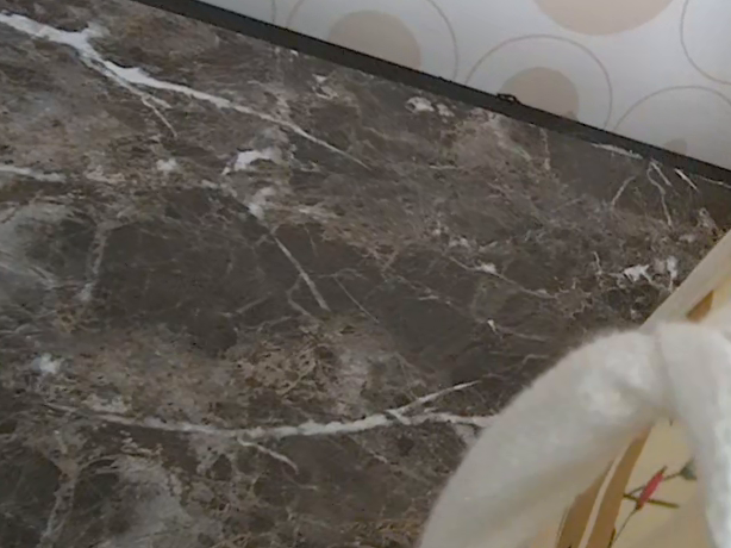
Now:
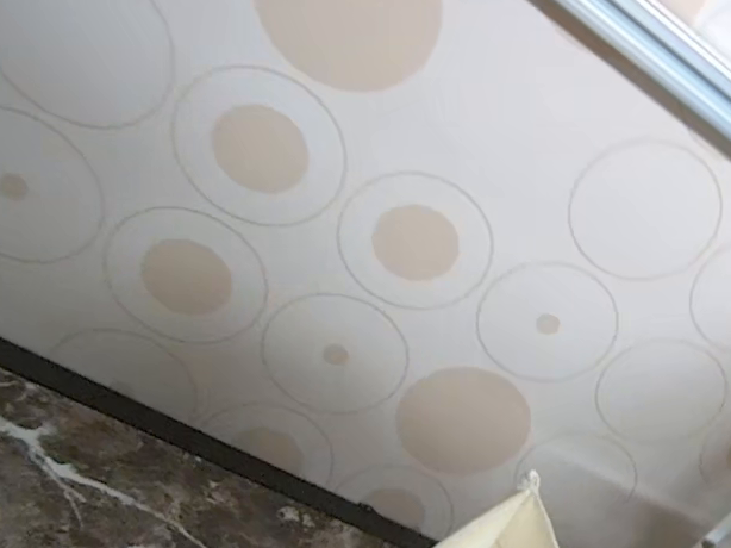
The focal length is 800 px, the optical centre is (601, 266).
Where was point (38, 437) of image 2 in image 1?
[88, 40]
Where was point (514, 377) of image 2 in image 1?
out of view
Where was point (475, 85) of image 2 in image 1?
out of view
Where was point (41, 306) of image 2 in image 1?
out of view
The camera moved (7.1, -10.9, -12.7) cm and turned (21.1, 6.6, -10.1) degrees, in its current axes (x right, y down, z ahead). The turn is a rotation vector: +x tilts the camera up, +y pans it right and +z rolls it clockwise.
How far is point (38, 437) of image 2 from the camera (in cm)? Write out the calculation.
Match in image 1: (88, 40)
Lens distortion: small, but non-square pixels can throw off triangulation
Depth by eye ≈ 50.9 cm
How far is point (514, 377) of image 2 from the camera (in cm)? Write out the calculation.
Match in image 1: out of view, so can't triangulate
Depth by eye ≈ 61.6 cm
